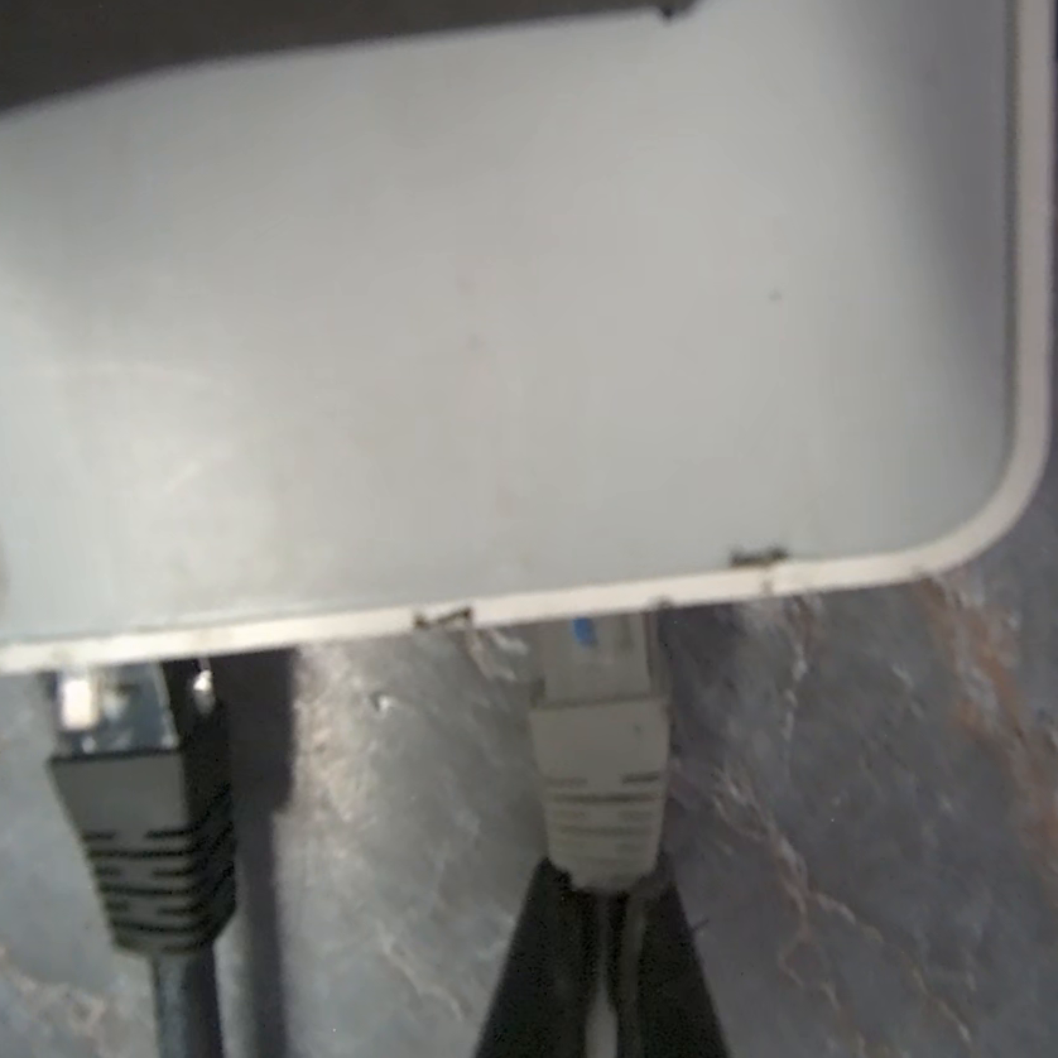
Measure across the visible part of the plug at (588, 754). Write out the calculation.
True size ≈ 1.3 cm
Endpoints: (533, 754), (669, 754)
Size in pixels = 669 - 533 = 136 px
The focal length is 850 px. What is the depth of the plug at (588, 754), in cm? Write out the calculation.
Depth = focal length × true size / size in pixels = 850 × 1.3 / 136 = 8.1 cm
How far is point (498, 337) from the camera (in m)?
0.06
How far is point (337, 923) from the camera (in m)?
0.10
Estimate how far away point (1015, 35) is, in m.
0.06
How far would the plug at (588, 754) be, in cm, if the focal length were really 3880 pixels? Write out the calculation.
Depth = focal length × true size / size in pixels = 3880 × 1.3 / 136 = 37.1 cm
